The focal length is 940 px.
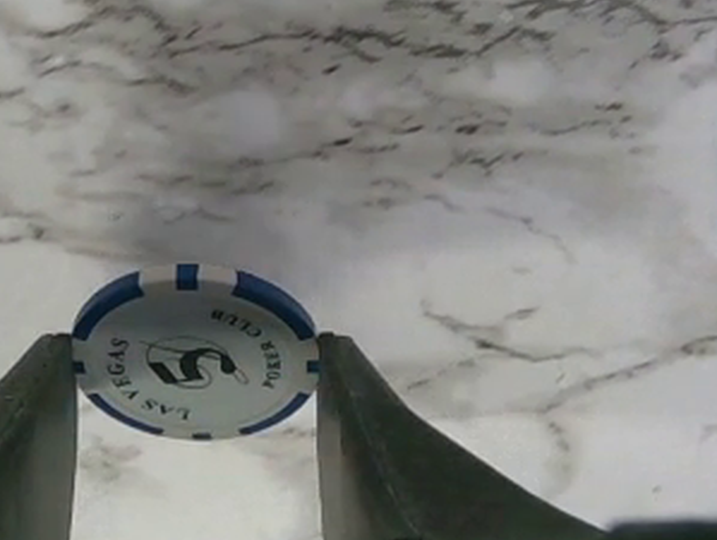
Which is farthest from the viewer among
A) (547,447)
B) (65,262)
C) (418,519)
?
(547,447)

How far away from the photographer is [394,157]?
15.2 centimetres

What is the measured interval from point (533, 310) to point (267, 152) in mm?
59

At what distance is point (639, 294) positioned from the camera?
175 mm

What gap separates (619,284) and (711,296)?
17 mm

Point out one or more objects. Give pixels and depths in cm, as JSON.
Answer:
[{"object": "blue-white chip", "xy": [193, 354], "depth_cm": 14.2}]

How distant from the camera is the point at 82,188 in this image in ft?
0.506

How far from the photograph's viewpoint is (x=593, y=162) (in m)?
0.155

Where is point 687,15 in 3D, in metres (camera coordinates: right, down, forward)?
(0.046, -0.036, 0.138)

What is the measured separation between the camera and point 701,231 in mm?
165

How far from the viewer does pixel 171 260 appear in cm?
16.6

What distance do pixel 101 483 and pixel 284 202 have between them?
0.093 m

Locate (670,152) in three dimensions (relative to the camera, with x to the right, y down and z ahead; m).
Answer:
(0.048, -0.019, 0.154)

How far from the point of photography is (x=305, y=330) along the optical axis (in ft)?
0.463

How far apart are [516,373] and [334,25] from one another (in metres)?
0.083

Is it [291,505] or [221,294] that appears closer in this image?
[221,294]

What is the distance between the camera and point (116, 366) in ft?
0.471

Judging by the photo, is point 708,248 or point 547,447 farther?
point 547,447
